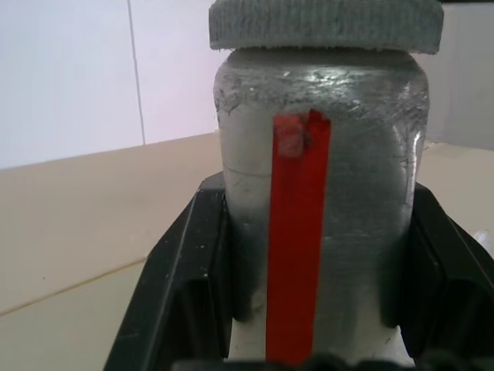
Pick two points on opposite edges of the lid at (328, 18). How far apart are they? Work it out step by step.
True size ≈ 4.3 cm
Edges: (208, 15), (442, 21)
Apparent size = sqrt((442 - 208)^2 + (21 - 15)^2) = 234 px
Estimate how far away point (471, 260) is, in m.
0.06
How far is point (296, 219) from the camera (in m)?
0.06
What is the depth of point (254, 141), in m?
0.06
